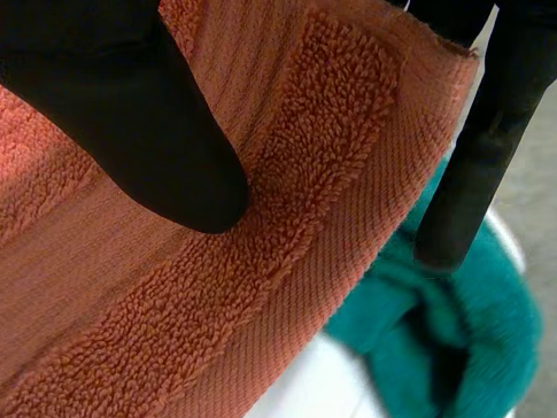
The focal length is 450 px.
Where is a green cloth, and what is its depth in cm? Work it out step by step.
Pixel: (446, 345)
Edges: (368, 370), (511, 263)
Apparent size = √((511 − 368)² + (370 − 263)²) = 179 px
Real size ≈ 9.4 cm
Distance = focal length × real size ÷ apparent size = 450 × 9.4 ÷ 179 = 23.6 cm
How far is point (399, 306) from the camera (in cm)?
24.7
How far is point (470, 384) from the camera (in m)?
0.23
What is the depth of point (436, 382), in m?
0.26
